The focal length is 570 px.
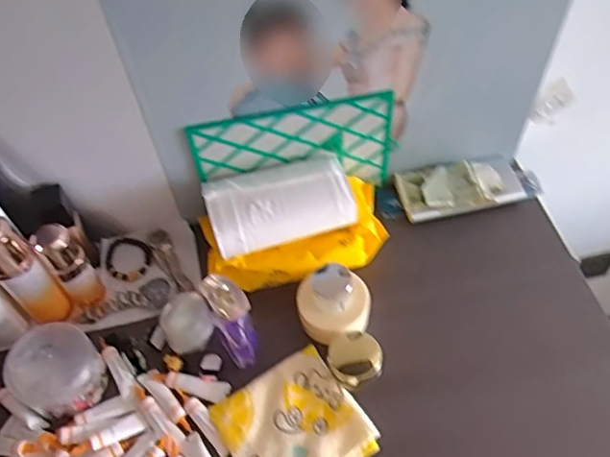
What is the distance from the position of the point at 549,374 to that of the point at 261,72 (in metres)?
0.448

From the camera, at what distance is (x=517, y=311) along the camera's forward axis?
0.651m

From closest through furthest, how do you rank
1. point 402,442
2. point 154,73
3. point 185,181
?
point 154,73 → point 402,442 → point 185,181

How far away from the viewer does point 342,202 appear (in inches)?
24.42

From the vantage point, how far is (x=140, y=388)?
23.55 inches

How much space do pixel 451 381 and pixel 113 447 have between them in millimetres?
360

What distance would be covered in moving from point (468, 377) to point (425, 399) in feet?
0.181

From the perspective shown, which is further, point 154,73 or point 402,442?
point 402,442

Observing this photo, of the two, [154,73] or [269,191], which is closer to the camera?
[154,73]

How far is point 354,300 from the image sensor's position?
600 mm

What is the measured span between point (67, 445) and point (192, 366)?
14.1 centimetres

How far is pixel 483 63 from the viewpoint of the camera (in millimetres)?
608

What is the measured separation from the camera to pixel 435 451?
598 mm

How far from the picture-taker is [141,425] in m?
0.582

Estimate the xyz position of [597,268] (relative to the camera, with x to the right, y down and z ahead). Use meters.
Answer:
(0.592, 0.080, 1.150)

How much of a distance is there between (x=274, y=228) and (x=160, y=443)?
0.246 m

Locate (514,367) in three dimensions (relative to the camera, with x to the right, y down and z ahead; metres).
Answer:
(0.232, 0.154, 0.631)

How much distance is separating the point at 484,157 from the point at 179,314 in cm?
43.8

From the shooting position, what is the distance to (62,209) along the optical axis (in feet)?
1.970

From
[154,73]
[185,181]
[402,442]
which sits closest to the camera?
[154,73]

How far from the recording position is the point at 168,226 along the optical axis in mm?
706

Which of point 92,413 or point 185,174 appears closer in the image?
point 92,413

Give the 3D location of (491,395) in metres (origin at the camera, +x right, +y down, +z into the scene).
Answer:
(0.204, 0.183, 0.624)
